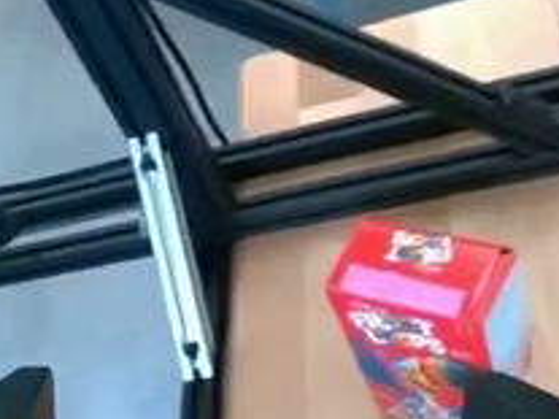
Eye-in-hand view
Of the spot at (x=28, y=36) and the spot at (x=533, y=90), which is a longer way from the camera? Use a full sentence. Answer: For the spot at (x=28, y=36) versus the spot at (x=533, y=90), the deeper object is the spot at (x=28, y=36).
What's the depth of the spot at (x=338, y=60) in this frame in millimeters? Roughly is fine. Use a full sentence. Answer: The spot at (x=338, y=60) has a depth from the camera of 495 mm.
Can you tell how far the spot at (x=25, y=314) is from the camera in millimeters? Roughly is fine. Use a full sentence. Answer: Seen from the camera, the spot at (x=25, y=314) lies at a depth of 1820 mm.
